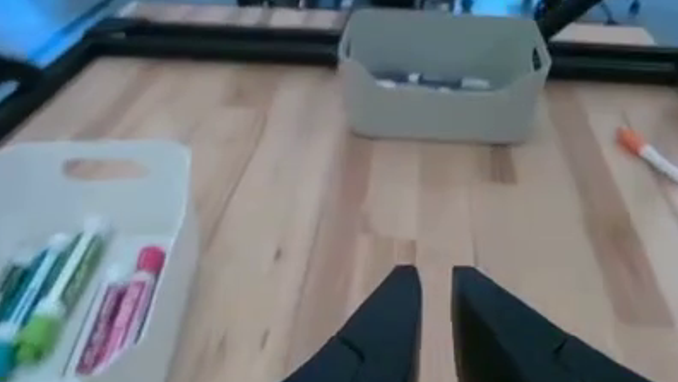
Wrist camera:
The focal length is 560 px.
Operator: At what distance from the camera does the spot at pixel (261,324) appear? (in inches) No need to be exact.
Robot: Around 15 in
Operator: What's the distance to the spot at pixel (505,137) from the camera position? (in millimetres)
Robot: Around 536 mm
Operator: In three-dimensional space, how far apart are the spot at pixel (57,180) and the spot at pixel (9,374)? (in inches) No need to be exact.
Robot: Around 5 in
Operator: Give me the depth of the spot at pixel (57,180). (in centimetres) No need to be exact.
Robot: Around 42 cm
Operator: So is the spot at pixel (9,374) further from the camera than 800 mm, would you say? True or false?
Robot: False
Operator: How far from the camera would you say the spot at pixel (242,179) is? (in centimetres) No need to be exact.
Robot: Around 50 cm
